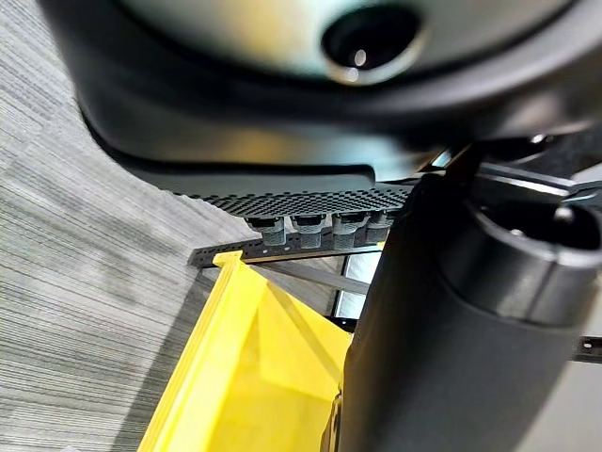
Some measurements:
| camera range to the point at <131, 249> | 614 mm |
| viewer distance to the point at <390, 405> | 68 mm |
| estimated depth of the point at <99, 240> | 570 mm |
| the point at <256, 390> distance from lens | 603 mm |
